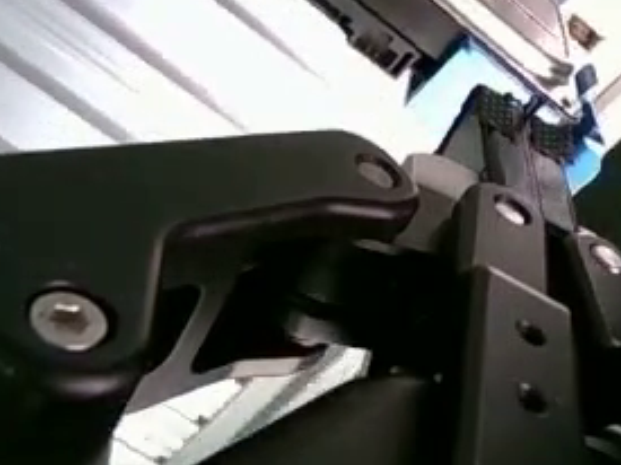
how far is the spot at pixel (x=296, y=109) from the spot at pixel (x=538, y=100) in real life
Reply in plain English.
The estimated distance from the spot at pixel (x=296, y=109) to the spot at pixel (x=538, y=100) is 19.4 cm.

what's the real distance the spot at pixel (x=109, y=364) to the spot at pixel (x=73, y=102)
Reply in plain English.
Straight-line distance, the spot at pixel (x=109, y=364) to the spot at pixel (x=73, y=102): 32.7 cm.

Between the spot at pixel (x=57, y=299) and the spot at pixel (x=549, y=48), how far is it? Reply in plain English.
The vector from the spot at pixel (x=549, y=48) to the spot at pixel (x=57, y=299) has a length of 14.3 cm.

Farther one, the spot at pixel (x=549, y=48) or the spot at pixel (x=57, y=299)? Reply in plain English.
Measured from the camera, the farther of the spot at pixel (x=549, y=48) and the spot at pixel (x=57, y=299) is the spot at pixel (x=549, y=48).

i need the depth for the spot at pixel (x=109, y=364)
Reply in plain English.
The range from the camera to the spot at pixel (x=109, y=364) is 7.3 cm.

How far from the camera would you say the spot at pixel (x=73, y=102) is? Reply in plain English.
Looking through the camera, the spot at pixel (x=73, y=102) is about 38.4 cm away.

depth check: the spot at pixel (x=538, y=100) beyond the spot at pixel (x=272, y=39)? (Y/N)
N

